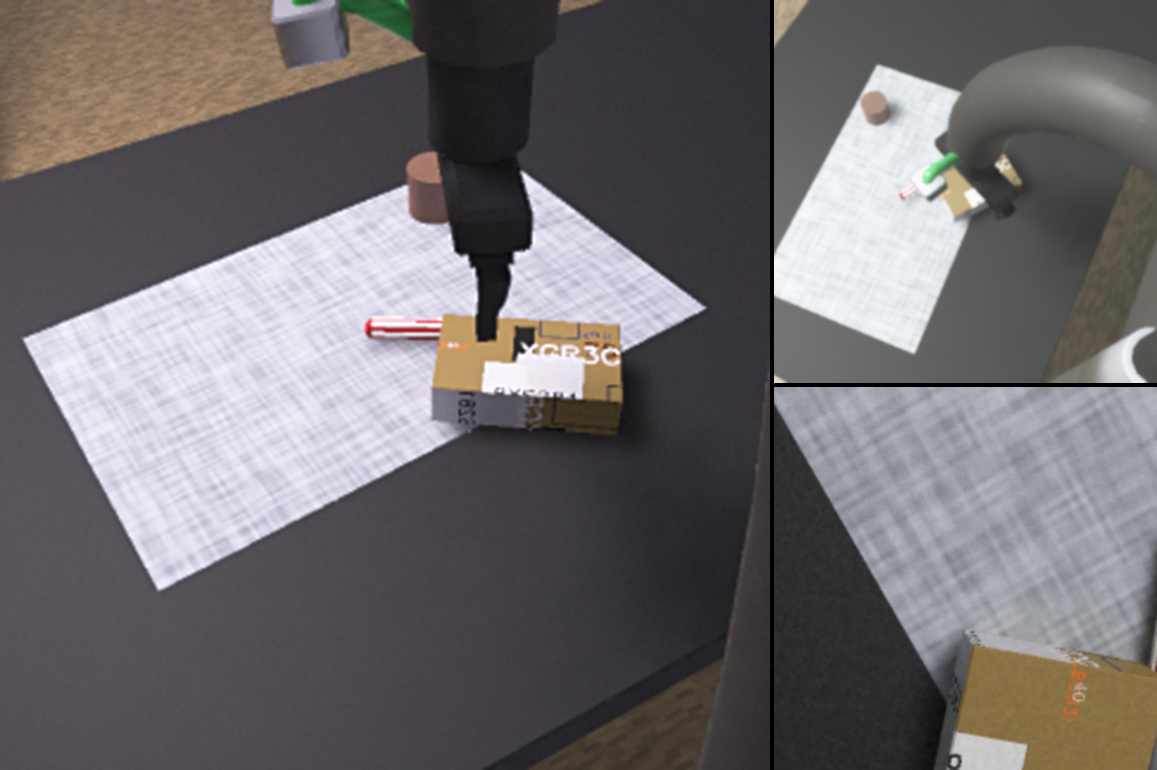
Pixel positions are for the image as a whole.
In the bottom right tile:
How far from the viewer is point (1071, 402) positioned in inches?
11.01

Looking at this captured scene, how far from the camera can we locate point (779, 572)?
0.896ft

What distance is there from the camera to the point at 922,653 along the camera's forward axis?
283 millimetres

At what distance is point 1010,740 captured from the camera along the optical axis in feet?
0.842

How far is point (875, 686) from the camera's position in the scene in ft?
0.926
